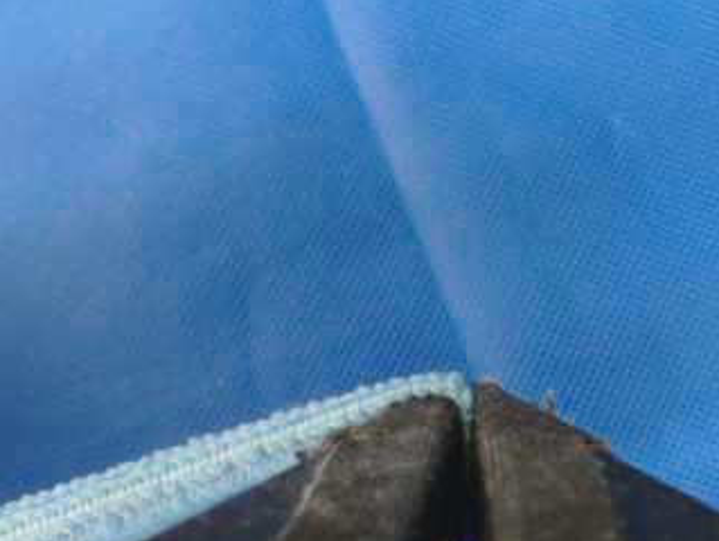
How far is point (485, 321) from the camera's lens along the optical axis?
0.250 m

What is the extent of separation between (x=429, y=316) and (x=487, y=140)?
0.033m

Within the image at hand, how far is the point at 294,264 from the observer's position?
25.3cm

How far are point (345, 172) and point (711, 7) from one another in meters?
0.072

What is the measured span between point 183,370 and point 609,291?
7.4 cm

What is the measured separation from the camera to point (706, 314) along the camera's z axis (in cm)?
24.9

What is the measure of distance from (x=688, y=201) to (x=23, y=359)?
0.383ft

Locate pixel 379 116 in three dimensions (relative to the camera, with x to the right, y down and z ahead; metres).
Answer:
(0.004, -0.027, 0.260)

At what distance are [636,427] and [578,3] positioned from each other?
0.077m

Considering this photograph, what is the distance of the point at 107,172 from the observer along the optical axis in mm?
258

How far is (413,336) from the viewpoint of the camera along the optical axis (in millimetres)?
250

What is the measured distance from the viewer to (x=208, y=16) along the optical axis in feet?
0.870

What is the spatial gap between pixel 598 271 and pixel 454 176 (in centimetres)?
3.0

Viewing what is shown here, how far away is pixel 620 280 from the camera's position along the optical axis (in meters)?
0.251

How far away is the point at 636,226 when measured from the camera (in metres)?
0.253

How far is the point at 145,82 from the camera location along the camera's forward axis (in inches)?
10.33

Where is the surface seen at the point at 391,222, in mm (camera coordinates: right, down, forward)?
(5, -8, 255)

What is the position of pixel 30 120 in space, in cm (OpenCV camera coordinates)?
(-5.6, -2.6, 26.1)
